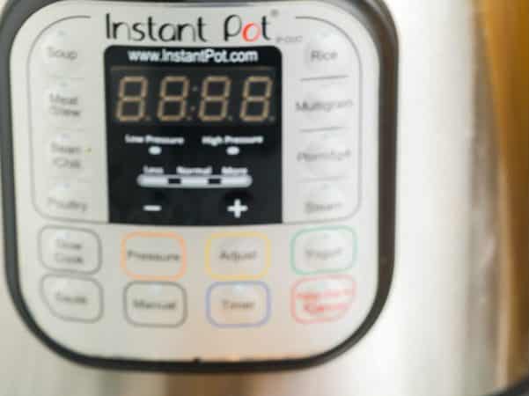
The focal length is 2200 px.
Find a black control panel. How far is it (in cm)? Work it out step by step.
Location: (194, 135)
Endpoints: (147, 48), (240, 223)
Apparent size = sqrt((240 - 147)^2 + (223 - 48)^2) = 198 px
True size: about 7.1 cm
Depth = focal length * true size / apparent size = 2200 * 7.1 / 198 = 78.9 cm
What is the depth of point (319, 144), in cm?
80.0
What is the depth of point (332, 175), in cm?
80.7
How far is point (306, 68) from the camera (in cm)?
78.8
